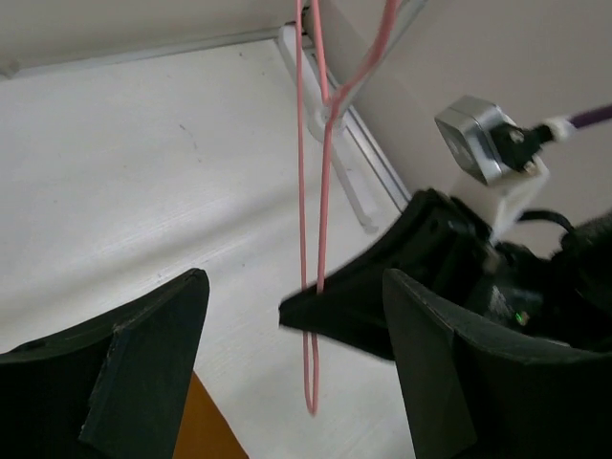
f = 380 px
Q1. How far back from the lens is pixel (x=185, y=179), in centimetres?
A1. 48.6

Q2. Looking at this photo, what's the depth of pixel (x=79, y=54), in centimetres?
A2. 48.4

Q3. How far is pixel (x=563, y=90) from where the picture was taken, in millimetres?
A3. 400

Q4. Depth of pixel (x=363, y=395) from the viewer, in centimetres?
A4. 49.1

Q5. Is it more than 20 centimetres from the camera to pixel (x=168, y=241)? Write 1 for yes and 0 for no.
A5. 1

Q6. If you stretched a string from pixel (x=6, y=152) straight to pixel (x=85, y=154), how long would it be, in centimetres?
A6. 7.6

